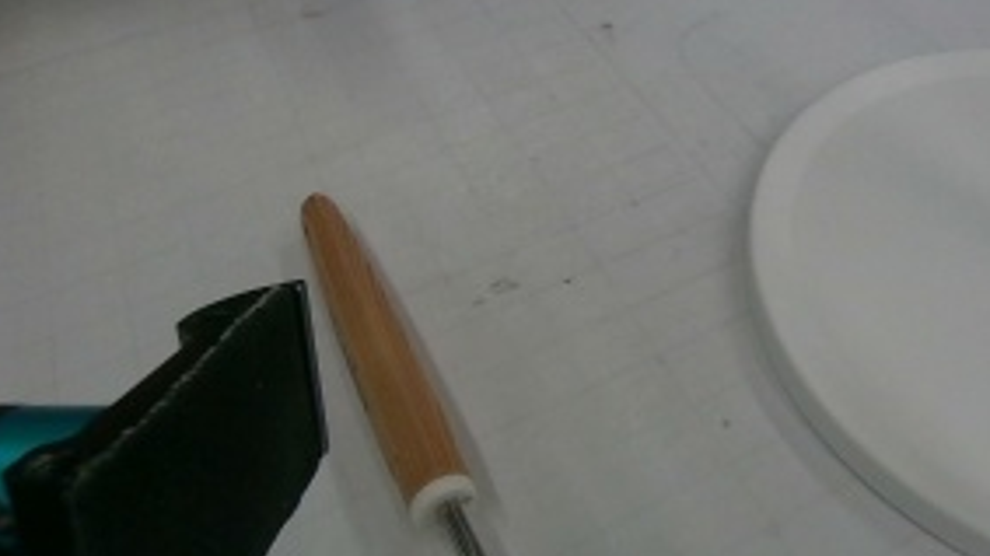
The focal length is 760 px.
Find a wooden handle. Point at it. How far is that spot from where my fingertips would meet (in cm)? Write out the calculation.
Where the fingertips would meet: pixel (657, 319), depth ≈ 11.2 cm
Wooden handle: pixel (404, 410), depth ≈ 19.5 cm
Forward = object depth - fingertip depth = 19.5 - 11.2 = 8.3 cm
Right of the fingertips ≈ -5.8 cm
Down from the fingertips ≈ 2.8 cm
Straight-line distance = sqrt(forward^2 + right^2 + down^2) = sqrt(8.3^2 + (-5.8)^2 + 2.8^2) = 10.5 cm
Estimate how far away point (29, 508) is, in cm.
5.1
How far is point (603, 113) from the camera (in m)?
0.298
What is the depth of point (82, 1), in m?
0.362
